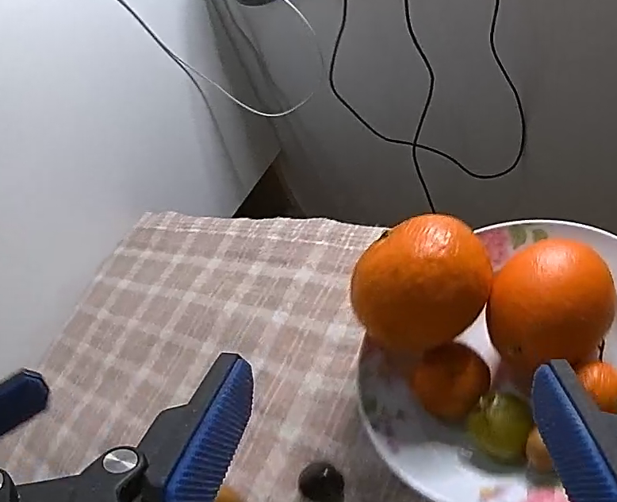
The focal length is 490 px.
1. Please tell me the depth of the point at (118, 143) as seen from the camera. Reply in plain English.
The point at (118, 143) lies at roughly 53.5cm from the camera.
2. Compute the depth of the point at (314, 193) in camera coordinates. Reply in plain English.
Along the camera's viewing axis, the point at (314, 193) is 81.6cm out.
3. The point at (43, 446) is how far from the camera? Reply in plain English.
The depth of the point at (43, 446) is 35.5cm.
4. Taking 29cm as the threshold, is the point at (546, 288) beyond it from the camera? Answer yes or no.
No
